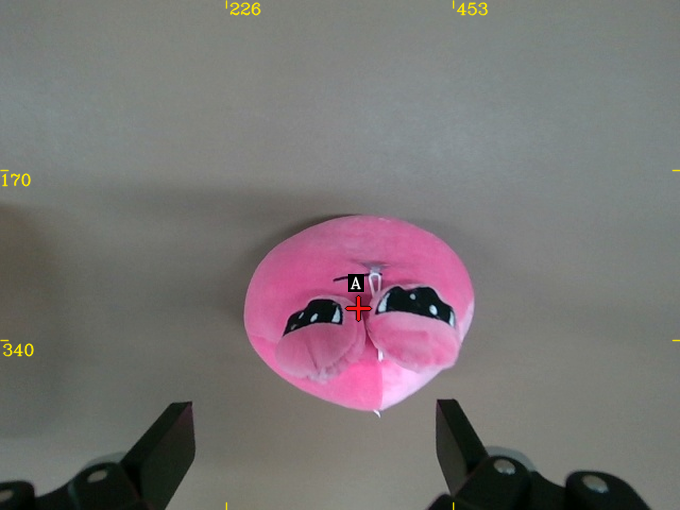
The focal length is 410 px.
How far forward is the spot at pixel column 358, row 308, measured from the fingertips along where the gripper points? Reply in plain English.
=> The forward distance from the fingertips along the gripper's pointing direction to the spot at pixel column 358, row 308 is 0.086 m.
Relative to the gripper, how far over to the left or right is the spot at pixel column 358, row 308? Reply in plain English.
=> The side offset from the fingertips to the spot at pixel column 358, row 308 works out to 0.021 m right.
